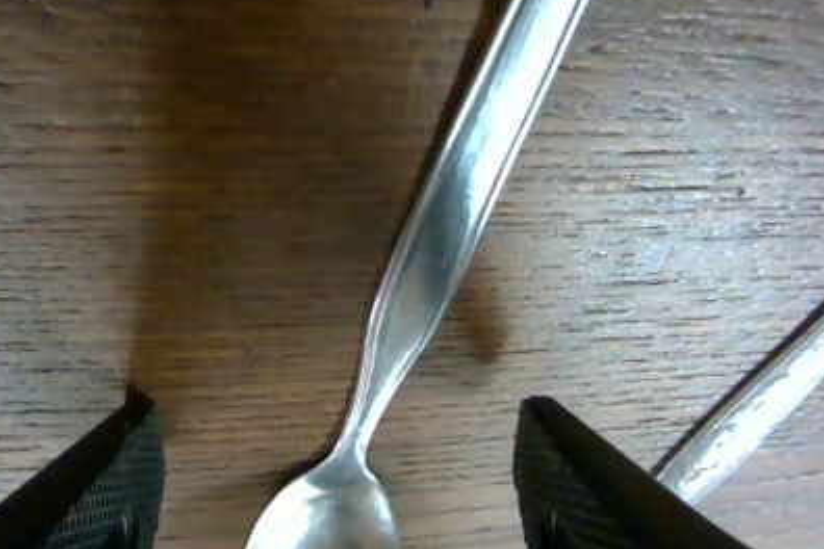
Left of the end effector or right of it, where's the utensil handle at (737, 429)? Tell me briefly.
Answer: Looks like right.
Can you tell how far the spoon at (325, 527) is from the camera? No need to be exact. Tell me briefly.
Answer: Somewhere near 11 cm.
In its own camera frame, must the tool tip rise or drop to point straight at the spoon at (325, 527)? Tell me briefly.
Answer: Down, toward the spoon at (325, 527).
